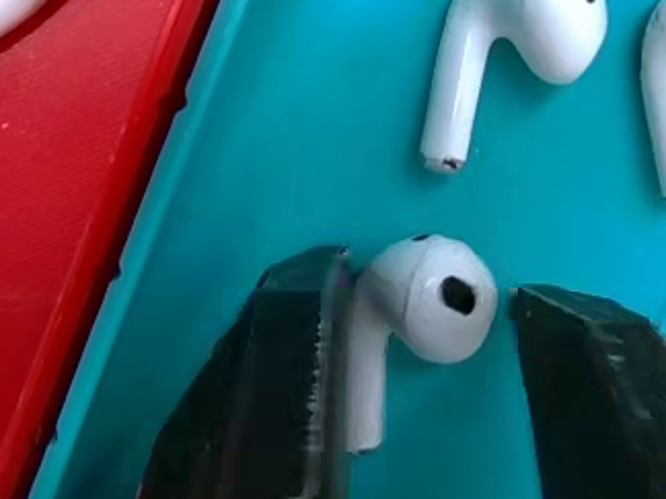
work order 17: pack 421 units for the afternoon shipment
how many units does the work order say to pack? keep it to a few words 421 units
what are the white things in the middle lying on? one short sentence they're lying on a teal plastic tray.
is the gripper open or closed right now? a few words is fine it's open
What's the depth of the spot at x=15, y=138 in this frame in cm? Return JSON. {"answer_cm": 9.7}
In this picture, how far from the camera is the earbuds at x=420, y=304 in cm? Return JSON. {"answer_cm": 9.3}
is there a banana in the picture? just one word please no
